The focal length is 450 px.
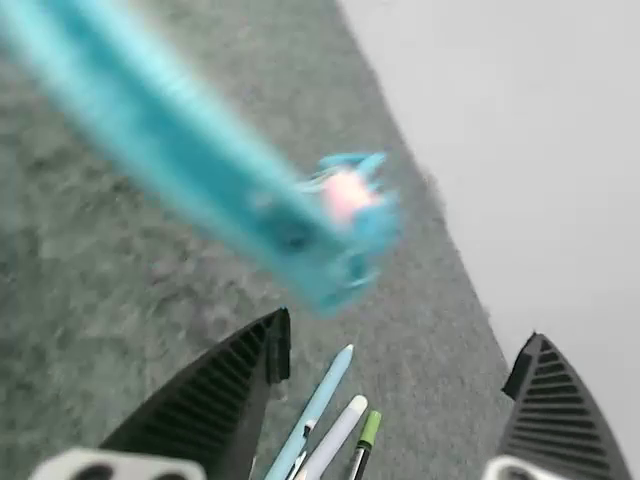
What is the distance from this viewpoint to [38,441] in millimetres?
202

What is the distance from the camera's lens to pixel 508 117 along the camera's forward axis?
1.546 feet

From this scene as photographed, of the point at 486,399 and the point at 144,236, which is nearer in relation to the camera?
the point at 144,236

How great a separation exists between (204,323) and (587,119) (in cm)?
39.6

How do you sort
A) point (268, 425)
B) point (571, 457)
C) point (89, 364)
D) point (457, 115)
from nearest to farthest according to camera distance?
point (571, 457) → point (89, 364) → point (268, 425) → point (457, 115)

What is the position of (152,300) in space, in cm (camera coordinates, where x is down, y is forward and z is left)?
(3.4, 25.7, 10.0)

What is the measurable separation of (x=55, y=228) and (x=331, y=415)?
0.661 ft

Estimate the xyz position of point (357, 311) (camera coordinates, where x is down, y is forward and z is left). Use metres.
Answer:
(0.056, 0.354, -0.023)

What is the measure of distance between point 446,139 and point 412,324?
0.757 ft

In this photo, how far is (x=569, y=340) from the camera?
0.487 metres

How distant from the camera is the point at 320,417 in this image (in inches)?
11.68

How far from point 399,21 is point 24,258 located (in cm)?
45.4

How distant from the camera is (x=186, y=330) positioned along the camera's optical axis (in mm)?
263

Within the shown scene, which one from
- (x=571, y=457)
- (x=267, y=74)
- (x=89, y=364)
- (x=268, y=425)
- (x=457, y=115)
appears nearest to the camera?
(x=571, y=457)

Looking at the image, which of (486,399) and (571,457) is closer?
(571,457)

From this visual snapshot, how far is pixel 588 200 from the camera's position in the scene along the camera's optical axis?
448 millimetres

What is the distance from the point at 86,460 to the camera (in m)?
0.069

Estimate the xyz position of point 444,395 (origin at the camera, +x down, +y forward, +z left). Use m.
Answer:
(0.132, 0.384, -0.098)

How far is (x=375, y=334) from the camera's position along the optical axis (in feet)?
1.172

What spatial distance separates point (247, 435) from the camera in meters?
0.095

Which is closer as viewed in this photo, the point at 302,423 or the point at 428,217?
the point at 302,423

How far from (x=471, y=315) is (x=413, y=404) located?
14.1 cm

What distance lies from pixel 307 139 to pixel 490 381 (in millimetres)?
289
